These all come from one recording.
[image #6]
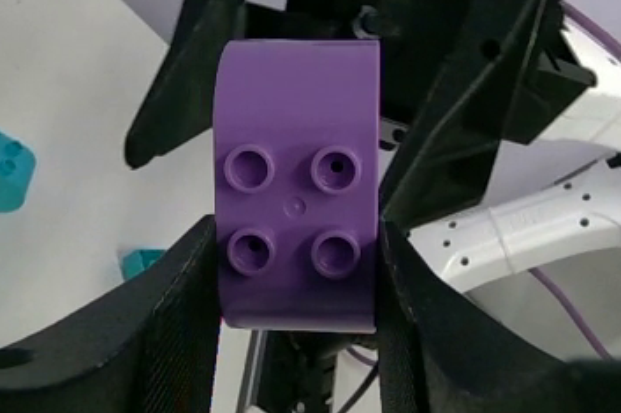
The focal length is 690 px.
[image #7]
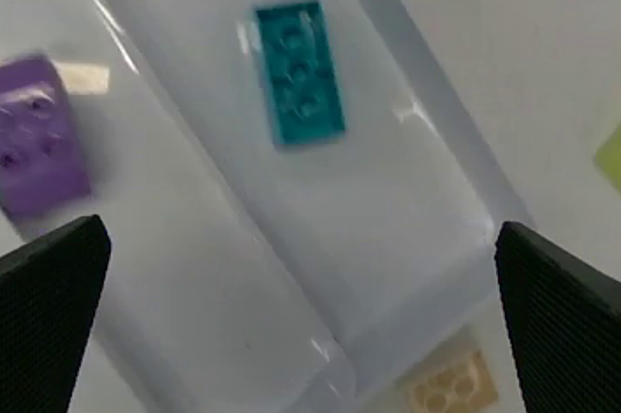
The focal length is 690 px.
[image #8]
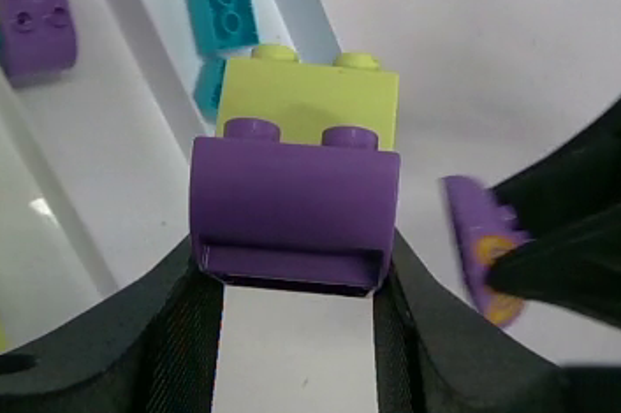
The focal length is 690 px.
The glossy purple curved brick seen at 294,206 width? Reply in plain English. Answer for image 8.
From the image, the width of the glossy purple curved brick seen at 294,206 is estimated at 1.2 inches.
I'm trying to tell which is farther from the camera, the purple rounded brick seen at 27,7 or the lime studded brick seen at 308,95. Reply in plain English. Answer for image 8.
Checking the purple rounded brick seen at 27,7 against the lime studded brick seen at 308,95, the farther from the camera turns out to be the purple rounded brick.
